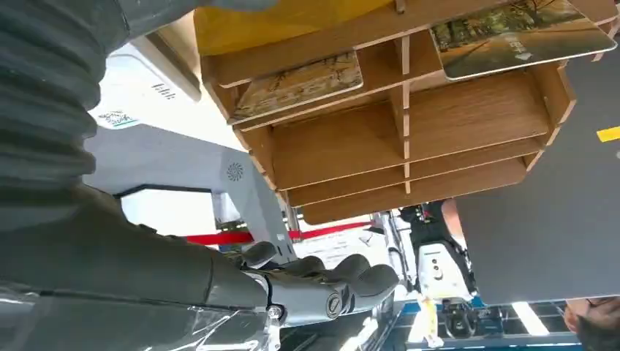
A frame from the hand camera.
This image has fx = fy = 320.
Work out how far the point at <301, 77> is from the camera's viewpoint. No need to be exact. -> about 6 inches
From the point at <435, 182>, how far is the point at <302, 74>? No need to be exact. -> about 7 inches
Which is further off, the point at <323, 86> or the point at <302, 74>? -> the point at <302, 74>
Work out which of the point at <428, 325> and the point at <332, 88> is closer to the camera. -> the point at <332, 88>
Along the viewing direction, how far away is the point at <334, 161>? No need to be exact. -> about 10 inches
